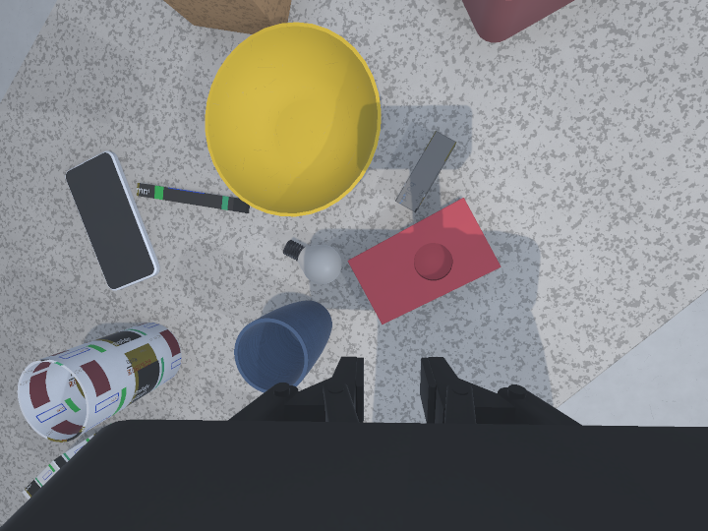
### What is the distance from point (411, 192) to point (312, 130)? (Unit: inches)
roughly 4.7 in

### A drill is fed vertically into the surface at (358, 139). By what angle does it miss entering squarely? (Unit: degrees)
roughly 40°

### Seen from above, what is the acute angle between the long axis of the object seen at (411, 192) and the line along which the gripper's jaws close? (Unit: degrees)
roughly 60°

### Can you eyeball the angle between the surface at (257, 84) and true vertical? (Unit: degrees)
roughly 44°

